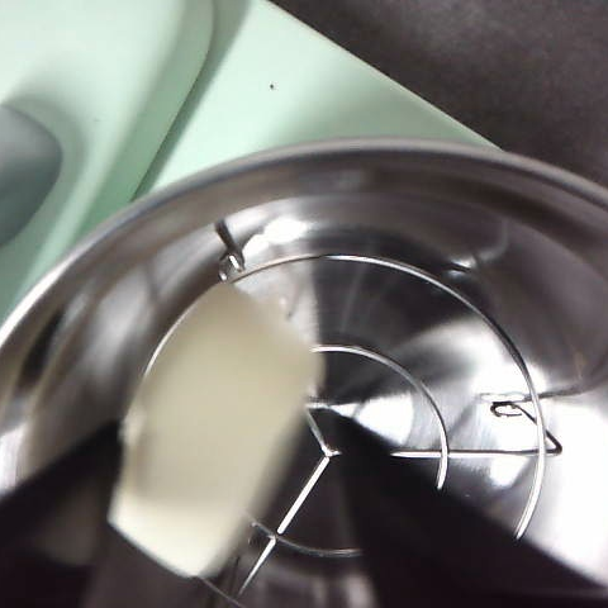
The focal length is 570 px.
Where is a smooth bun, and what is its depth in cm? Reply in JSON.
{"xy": [212, 432], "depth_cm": 11.3}
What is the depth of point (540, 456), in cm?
14.0
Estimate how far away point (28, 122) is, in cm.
13.3
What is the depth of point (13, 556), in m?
0.076
